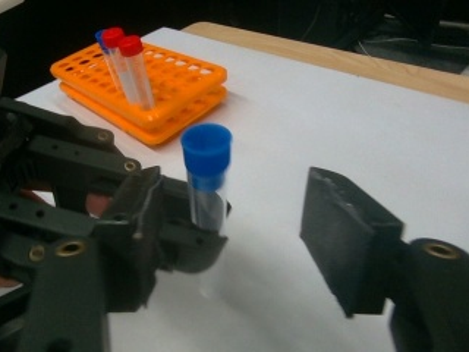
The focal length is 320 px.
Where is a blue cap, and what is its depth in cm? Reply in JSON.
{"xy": [207, 137], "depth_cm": 10.2}
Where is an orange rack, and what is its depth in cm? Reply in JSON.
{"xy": [185, 78], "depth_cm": 36.8}
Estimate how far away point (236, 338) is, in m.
0.204
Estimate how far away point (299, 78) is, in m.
0.418
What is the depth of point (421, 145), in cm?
30.0
